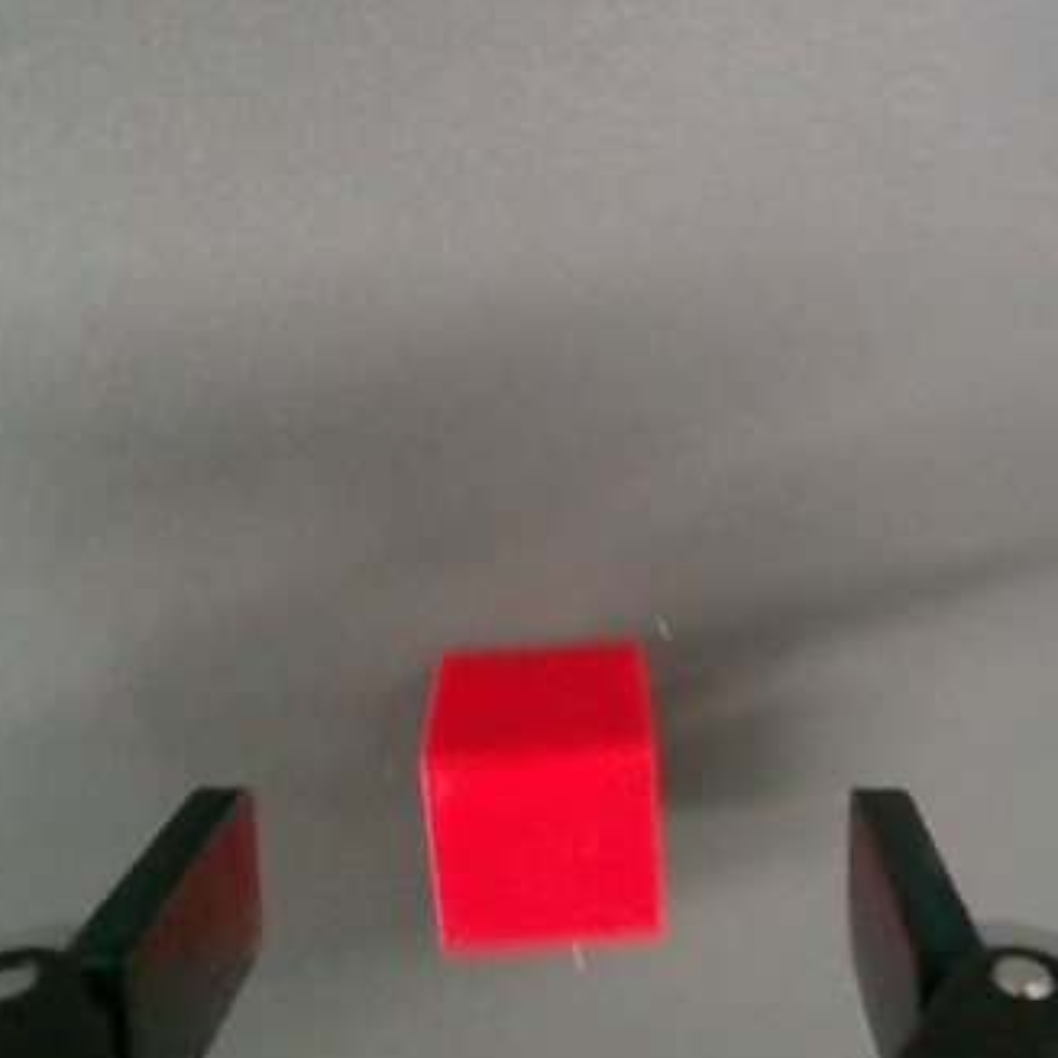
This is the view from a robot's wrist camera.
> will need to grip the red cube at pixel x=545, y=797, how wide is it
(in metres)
0.033 m.
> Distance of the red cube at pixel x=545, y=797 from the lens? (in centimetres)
17.5 cm.
